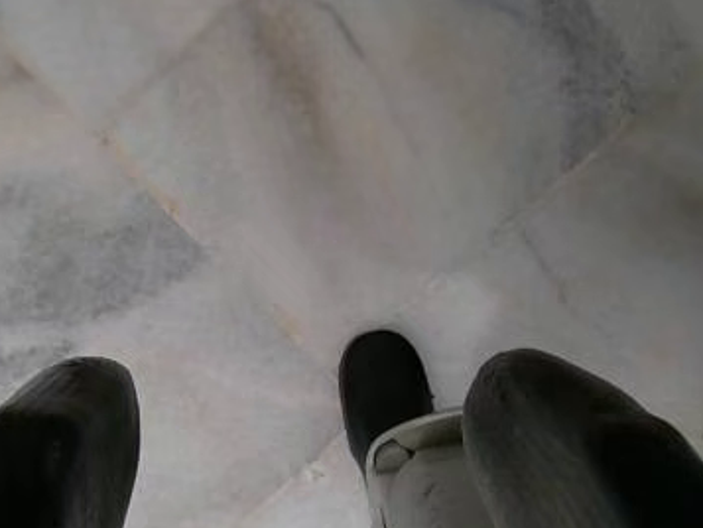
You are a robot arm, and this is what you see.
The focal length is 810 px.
Q1. Would you say the spot at pixel (190, 452) lies more than 83 cm from where the camera is? (yes/no)
A1. No

Q2. Checking: how far is the spot at pixel (627, 89) from the spot at pixel (300, 10)?
A2. 26.9 cm

Q3. For this image, determine the depth of the spot at pixel (160, 507).
A3. 64.9 cm

Q4. Please report the distance between the lens and the spot at pixel (237, 432).
A4. 65.5 cm

